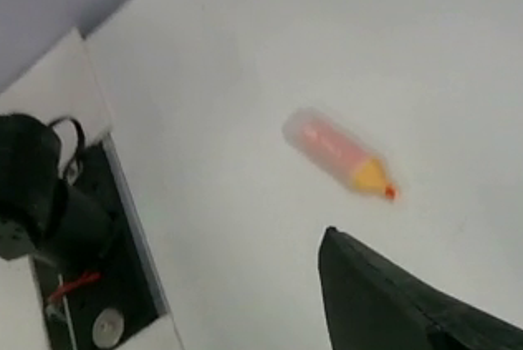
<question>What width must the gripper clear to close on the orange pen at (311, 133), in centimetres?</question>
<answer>Close to 2.6 cm.</answer>
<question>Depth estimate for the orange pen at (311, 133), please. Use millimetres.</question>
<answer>Its depth is about 442 mm.</answer>
